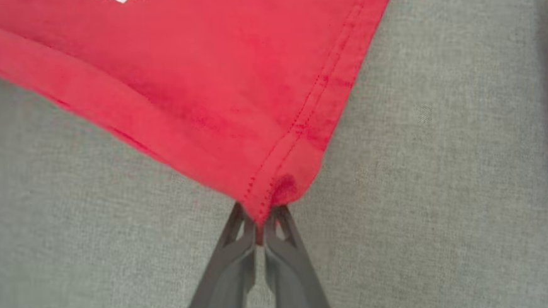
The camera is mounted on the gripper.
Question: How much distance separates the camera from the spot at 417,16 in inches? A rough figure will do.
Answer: 7

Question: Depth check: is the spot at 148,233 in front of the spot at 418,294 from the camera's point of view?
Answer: no

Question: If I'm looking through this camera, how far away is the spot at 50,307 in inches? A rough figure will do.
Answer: 7

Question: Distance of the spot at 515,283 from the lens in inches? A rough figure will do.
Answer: 6

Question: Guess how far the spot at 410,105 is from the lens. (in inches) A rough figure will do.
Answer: 6

